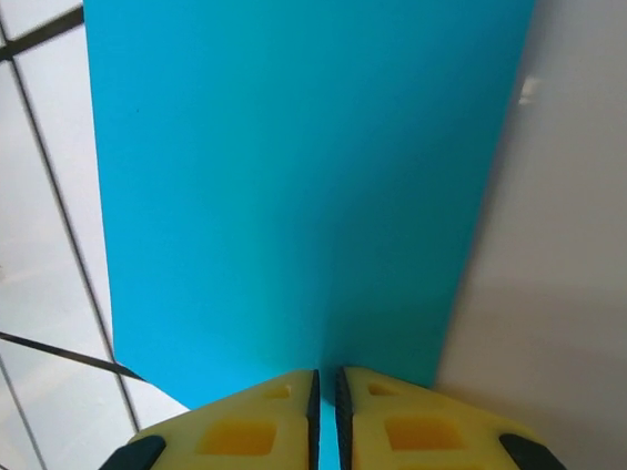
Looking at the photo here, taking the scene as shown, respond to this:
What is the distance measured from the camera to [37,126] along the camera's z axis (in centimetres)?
12.4

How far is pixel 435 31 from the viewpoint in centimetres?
6.1

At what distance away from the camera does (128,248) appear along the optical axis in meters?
0.119

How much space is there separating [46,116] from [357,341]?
4.08 inches

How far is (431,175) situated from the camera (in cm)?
6.8

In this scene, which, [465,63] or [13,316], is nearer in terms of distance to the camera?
[465,63]

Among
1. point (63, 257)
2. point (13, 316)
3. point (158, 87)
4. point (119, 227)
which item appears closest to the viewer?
point (158, 87)

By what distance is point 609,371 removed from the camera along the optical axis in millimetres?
64

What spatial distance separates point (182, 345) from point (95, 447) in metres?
0.096

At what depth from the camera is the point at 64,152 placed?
0.121 metres

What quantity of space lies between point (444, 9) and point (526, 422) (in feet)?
0.221

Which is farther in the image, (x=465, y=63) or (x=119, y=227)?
(x=119, y=227)

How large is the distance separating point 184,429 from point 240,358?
0.041 meters

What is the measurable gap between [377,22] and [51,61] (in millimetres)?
90

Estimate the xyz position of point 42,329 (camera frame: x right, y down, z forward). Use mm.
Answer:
(-103, 36, 167)

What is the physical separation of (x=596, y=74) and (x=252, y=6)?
5.5 centimetres

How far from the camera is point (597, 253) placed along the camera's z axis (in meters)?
0.060

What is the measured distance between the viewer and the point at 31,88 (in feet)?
0.391

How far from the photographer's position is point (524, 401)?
7.3 cm

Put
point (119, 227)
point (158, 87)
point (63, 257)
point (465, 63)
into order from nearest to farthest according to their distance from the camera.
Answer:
point (465, 63)
point (158, 87)
point (119, 227)
point (63, 257)

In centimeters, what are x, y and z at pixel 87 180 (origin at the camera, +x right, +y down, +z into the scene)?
(-6.2, -1.5, 11.9)

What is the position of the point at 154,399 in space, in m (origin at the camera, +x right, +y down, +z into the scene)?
(-0.050, 0.052, 0.139)

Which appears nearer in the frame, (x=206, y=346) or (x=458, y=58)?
(x=458, y=58)
